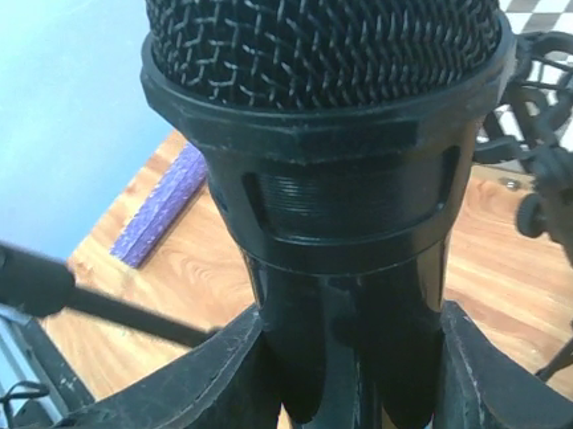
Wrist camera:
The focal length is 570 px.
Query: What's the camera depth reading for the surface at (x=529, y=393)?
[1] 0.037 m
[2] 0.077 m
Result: 2
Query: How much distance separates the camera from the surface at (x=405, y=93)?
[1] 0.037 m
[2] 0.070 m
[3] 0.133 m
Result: 2
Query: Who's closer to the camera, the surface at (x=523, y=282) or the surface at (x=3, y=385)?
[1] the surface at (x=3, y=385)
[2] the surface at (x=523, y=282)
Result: 2
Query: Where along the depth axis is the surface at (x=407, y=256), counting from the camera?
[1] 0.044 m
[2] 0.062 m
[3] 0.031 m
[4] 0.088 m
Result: 4
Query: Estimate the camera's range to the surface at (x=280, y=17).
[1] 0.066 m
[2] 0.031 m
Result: 1
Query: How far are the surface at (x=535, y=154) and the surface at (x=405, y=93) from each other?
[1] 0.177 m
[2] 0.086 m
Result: 1
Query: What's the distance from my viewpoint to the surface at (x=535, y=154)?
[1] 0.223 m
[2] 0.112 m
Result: 1
